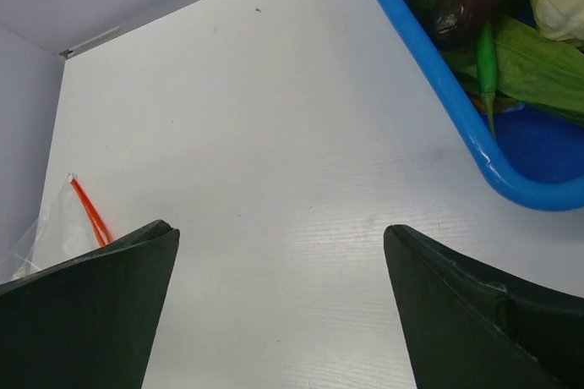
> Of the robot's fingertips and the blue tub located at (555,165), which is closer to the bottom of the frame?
the robot's fingertips
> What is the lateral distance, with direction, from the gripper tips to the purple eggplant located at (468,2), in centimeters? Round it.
15 to the right
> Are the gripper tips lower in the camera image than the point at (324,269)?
no
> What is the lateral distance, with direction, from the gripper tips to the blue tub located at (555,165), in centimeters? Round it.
25 to the right
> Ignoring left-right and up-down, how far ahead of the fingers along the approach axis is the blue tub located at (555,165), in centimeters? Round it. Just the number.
15
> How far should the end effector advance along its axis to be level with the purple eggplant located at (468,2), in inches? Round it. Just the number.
9
